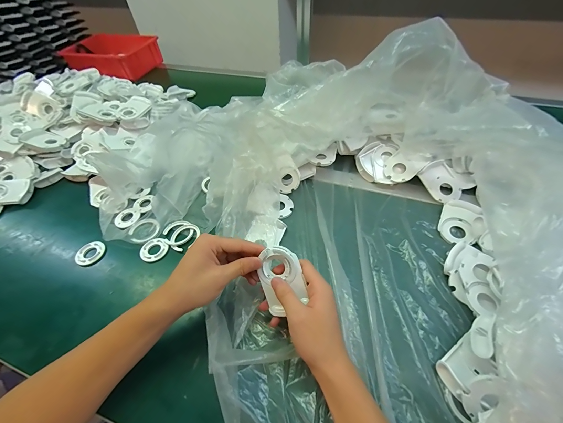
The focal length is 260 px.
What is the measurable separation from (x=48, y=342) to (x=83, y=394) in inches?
5.46

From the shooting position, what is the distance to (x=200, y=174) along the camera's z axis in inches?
20.86

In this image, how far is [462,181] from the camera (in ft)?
1.556

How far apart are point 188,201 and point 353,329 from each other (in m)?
0.359

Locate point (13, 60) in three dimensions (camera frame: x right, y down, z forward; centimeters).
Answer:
(-91.9, -51.8, 87.7)

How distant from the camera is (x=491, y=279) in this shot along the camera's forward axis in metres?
0.325

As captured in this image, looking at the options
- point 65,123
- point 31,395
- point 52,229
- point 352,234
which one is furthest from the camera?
point 65,123

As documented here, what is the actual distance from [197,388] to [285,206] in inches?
11.61

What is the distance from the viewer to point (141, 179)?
1.449ft

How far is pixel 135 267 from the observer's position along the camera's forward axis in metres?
0.408

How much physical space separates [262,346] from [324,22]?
5.981 ft

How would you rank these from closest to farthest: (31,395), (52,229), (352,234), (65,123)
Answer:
(31,395) → (352,234) → (52,229) → (65,123)

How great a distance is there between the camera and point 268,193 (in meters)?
0.437

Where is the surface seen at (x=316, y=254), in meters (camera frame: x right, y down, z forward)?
(0.055, 0.066, 0.400)

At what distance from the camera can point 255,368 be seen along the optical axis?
0.973ft

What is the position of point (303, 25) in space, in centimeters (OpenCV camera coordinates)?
(6.4, -55.3, 76.3)

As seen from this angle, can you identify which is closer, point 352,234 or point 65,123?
point 352,234

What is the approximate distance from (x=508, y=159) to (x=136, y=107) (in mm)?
730

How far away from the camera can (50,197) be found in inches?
21.09

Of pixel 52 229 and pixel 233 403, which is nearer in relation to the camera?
pixel 233 403

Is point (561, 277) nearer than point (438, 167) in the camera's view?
Yes

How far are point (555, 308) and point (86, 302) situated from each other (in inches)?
21.64

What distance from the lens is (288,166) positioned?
0.491 meters
